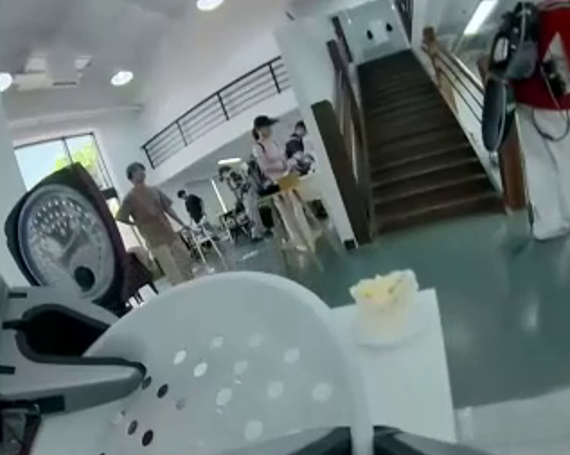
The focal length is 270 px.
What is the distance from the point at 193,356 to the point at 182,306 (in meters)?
0.037

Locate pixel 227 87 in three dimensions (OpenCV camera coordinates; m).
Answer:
(-1.424, -3.278, 6.439)

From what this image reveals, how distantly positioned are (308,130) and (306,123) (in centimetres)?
6.3

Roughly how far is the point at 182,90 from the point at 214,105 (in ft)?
3.157

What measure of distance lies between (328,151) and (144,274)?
249.8 centimetres

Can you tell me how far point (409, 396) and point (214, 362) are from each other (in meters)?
0.240

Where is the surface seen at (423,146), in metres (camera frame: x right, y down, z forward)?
(1.520, -0.993, 2.858)

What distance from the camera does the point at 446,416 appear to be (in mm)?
207

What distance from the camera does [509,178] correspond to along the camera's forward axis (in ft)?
5.565

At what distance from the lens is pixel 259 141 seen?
3.059 metres

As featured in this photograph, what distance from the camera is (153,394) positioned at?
17.5cm

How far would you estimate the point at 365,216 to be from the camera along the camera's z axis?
2.372 metres

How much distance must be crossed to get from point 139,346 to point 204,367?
54 mm

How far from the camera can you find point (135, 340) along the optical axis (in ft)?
0.613

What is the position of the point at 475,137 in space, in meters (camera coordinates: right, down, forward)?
(1.977, -1.090, 2.492)

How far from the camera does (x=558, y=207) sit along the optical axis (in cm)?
110.1

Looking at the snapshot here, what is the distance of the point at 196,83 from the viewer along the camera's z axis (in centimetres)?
660.2

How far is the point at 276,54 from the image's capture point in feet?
19.425
